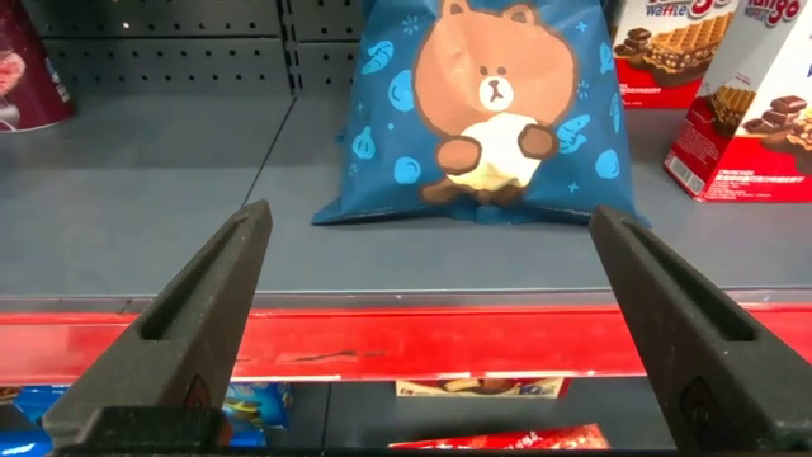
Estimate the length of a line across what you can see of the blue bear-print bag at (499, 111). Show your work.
Real span ≈ 16.3 cm
Edges: (349, 111), (622, 111)
Span in the image = 622 - 349 = 273 px
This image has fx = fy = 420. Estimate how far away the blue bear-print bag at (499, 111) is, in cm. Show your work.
Distance = focal length · real span / span in the image = 420 · 16.3 / 273 = 25.1 cm
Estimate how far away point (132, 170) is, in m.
0.328
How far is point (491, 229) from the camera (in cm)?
26.9
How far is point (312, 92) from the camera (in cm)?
46.2
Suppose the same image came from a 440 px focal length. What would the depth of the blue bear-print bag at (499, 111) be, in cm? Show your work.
Distance = focal length · real span / span in the image = 440 · 16.3 / 273 = 26.3 cm
